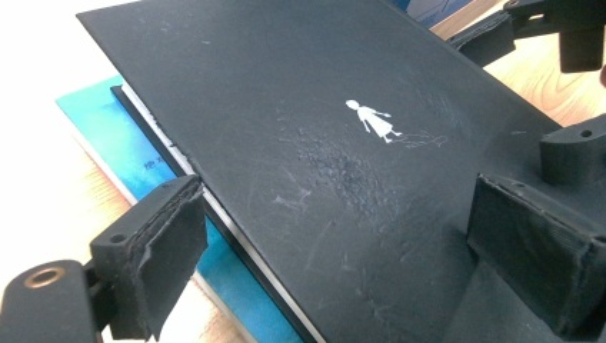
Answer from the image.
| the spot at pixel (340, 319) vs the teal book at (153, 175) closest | the spot at pixel (340, 319) |
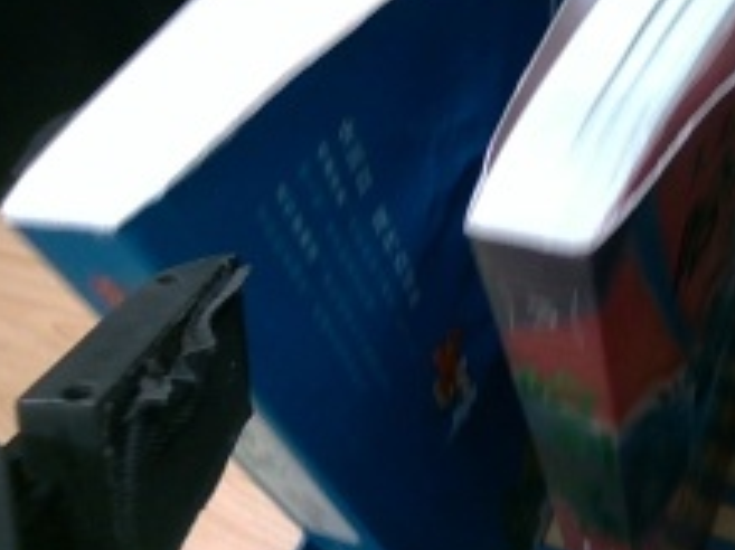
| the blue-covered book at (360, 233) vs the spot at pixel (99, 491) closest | the spot at pixel (99, 491) |
